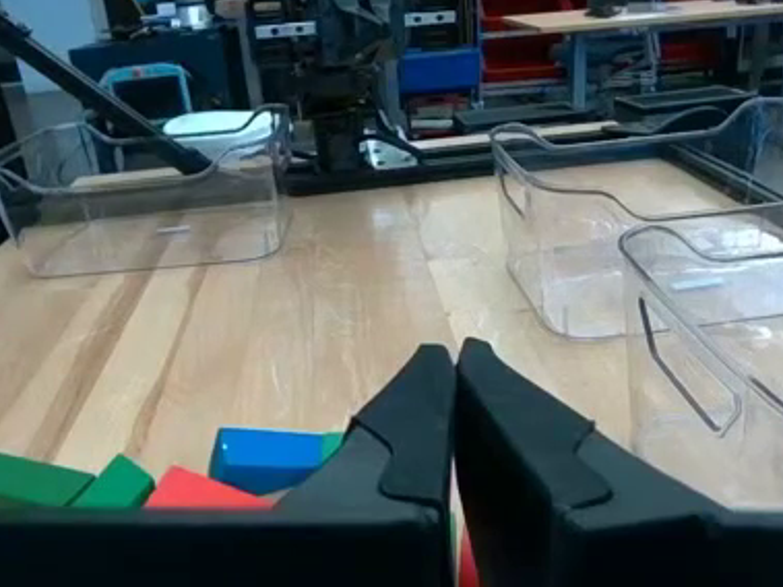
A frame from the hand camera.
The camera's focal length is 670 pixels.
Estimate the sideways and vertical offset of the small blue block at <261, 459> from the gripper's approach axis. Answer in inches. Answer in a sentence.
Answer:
To center the small blue block at <261, 459> on the tool axis, the gripper moves 2.9 in left and 6.0 in down.
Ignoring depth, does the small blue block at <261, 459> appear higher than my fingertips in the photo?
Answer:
No.
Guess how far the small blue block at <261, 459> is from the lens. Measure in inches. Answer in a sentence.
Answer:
In this image, the depth of the small blue block at <261, 459> is roughly 12.8 in.
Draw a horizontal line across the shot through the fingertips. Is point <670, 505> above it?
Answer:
No.
